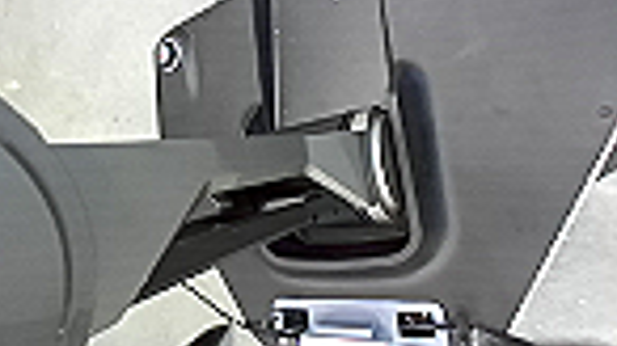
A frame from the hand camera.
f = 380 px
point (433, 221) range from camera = 401 mm
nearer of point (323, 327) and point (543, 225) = point (543, 225)
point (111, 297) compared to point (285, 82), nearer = point (111, 297)
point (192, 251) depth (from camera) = 209 mm
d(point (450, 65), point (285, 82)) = 243 mm
